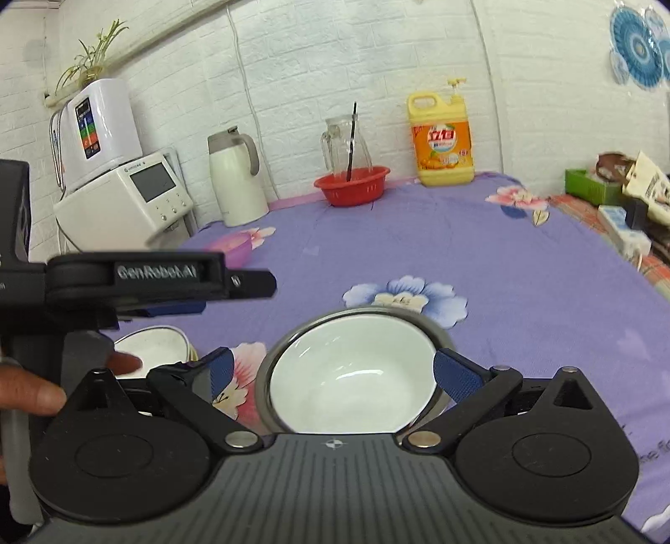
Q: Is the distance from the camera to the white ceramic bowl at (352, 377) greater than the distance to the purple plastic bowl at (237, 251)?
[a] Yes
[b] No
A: [b] No
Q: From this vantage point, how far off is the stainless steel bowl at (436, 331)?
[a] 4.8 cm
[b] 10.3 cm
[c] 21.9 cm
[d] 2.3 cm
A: [c] 21.9 cm
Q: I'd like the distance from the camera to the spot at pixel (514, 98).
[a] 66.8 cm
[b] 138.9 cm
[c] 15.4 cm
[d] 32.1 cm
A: [a] 66.8 cm
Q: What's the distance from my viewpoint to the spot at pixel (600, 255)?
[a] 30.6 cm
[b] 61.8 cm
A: [a] 30.6 cm
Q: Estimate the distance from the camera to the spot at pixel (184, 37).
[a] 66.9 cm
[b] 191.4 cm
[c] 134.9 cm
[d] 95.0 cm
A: [a] 66.9 cm
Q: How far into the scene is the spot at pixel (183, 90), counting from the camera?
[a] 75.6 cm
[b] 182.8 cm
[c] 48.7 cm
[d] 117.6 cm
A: [a] 75.6 cm
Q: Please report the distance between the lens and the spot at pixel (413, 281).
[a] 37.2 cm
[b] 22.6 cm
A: [a] 37.2 cm
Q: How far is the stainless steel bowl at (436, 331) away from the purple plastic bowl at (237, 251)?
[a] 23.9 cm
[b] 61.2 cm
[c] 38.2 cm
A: [c] 38.2 cm
